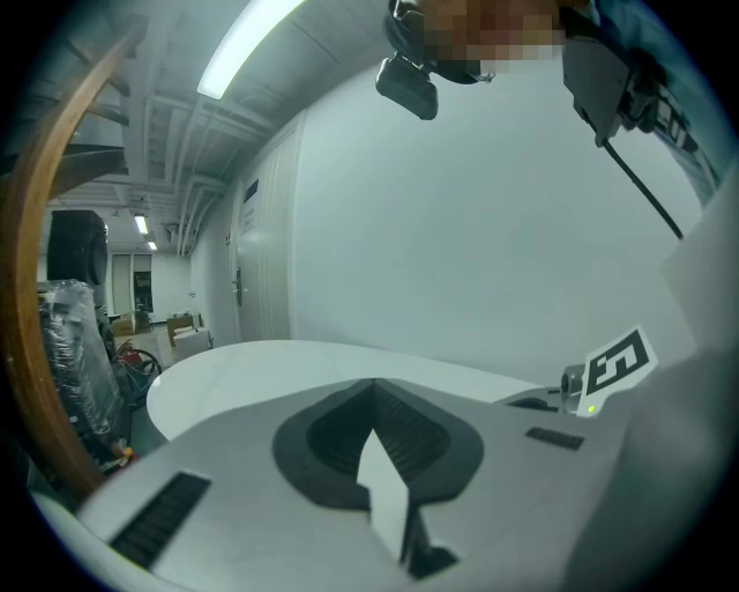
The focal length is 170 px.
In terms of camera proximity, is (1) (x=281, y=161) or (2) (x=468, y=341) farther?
(1) (x=281, y=161)

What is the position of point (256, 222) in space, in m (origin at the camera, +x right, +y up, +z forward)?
(-0.715, 0.446, 0.939)

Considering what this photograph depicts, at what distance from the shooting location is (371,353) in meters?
0.522

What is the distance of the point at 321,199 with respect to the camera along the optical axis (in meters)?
0.632

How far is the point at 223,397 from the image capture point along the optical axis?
281 mm

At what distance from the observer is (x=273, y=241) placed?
834 mm

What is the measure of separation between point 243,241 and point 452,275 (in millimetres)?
1350

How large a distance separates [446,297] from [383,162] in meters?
0.464

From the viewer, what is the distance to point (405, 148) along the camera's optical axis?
0.443 m

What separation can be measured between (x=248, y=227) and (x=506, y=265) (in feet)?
4.547

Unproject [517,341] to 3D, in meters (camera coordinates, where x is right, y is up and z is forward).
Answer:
(0.360, -0.118, 0.344)

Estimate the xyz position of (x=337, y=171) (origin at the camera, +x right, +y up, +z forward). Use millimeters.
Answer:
(-126, 465, 582)

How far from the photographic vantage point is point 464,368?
0.393m

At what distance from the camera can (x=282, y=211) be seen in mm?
778

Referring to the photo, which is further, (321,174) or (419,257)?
(321,174)

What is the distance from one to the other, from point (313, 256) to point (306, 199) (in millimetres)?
262

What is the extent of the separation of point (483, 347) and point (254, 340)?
4.299ft

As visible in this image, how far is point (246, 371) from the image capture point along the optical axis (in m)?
0.388

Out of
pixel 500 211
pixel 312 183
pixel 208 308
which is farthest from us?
pixel 208 308

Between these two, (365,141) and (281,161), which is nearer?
(365,141)

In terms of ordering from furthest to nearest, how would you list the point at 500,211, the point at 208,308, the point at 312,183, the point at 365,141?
the point at 208,308 > the point at 312,183 > the point at 365,141 > the point at 500,211

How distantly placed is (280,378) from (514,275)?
2.025 ft

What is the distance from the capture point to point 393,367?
0.435m
